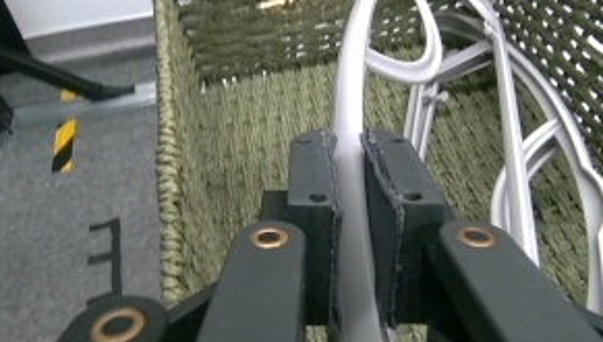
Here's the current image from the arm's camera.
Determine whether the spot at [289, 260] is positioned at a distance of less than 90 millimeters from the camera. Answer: Yes
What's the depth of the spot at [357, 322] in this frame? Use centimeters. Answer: 8.0
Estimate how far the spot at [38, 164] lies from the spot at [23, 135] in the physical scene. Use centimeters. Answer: 12.7
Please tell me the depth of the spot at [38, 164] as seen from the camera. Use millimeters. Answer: 1132
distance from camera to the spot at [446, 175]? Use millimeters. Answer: 290
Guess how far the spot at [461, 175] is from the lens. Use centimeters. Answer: 28.9
